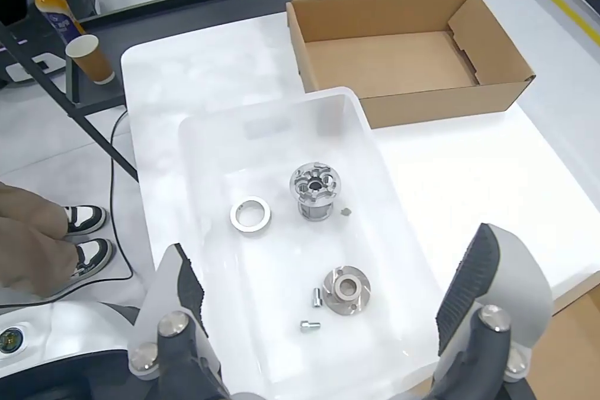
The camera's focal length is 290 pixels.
- Please estimate how far the loose screws at [311, 326] lies from the flange at [349, 291]. Answer in a sentence.
- The distance separating the loose screws at [311, 326] and the flange at [349, 291] is roughly 2.2 inches.
- Could you tell me whether the flange at [349, 291] would fit into a gap 1 inch wide?
- nope
- what is distance of the flange at [349, 291] to the camera
Answer in a sentence.
- The estimated depth of the flange at [349, 291] from the camera is 12.8 inches.
- Estimate how far from the lens the loose screws at [311, 326] is. Answer in a sentence.
- The image puts the loose screws at [311, 326] at a depth of 12.1 inches.
